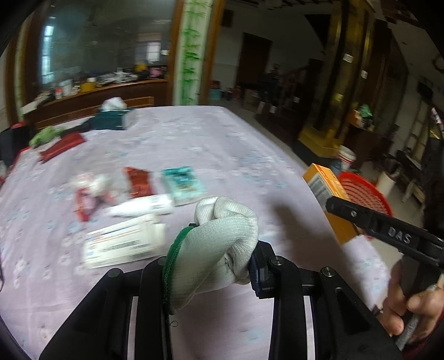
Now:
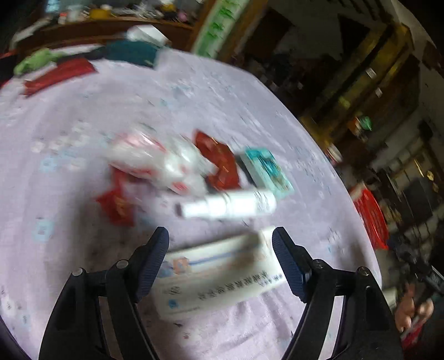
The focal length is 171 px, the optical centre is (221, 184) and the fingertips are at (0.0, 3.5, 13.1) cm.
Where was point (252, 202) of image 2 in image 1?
[147, 203]
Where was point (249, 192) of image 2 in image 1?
[149, 197]
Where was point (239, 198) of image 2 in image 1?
[138, 201]
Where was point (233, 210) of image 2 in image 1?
[134, 209]
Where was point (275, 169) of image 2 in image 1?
[186, 179]
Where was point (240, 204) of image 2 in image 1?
[138, 205]
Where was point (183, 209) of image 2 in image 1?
[109, 211]
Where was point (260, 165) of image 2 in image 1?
[171, 178]
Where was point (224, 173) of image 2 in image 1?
[137, 188]
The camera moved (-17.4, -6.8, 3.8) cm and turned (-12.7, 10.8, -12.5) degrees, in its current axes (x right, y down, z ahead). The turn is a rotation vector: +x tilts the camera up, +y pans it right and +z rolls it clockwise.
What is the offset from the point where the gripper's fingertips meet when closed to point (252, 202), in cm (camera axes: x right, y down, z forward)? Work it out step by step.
In image 1: (147, 203)
Lens distortion: small
With the camera's turn undone = (147, 203) rotated by (12.7, -10.8, 12.5) degrees = (105, 143)
Shift in x = 105 - 252 = -147 px
Pixels from centre = 105 - 221 = -116 px
Depth = (focal length × move right - pixels from centre × move ahead) / shift = (171 × (-17.4) - (-116) × 3.8) / (-147) = (-2975.4 - (-440.8)) / (-147) = -2534.6 / (-147) = 17.2 cm
Right of the camera = (x - centre x) × depth / focal length = (252 - 221) × 17.2 / 171 = 3.1 cm
Down from the camera = (y - centre y) × depth / focal length = (202 - 184) × 17.2 / 171 = 1.8 cm
Offset = (right, down, depth) - fingertips = (3.1, 1.8, 17.2) - (0.0, 3.5, 13.1) = (3.1, -1.7, 4.1) cm
Between the fingers? no
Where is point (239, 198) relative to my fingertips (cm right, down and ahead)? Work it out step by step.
In image 1: (138, 201)
Lens distortion: too large to triangulate
Depth by eye ≈ 16.4 cm
Right of the camera = (x - centre x) × depth / focal length = (239 - 221) × 16.4 / 171 = 1.7 cm
Down from the camera = (y - centre y) × depth / focal length = (198 - 184) × 16.4 / 171 = 1.3 cm
Offset = (right, down, depth) - fingertips = (1.7, 1.3, 16.4) - (0.0, 3.5, 13.1) = (1.7, -2.2, 3.3) cm
Between the fingers? no
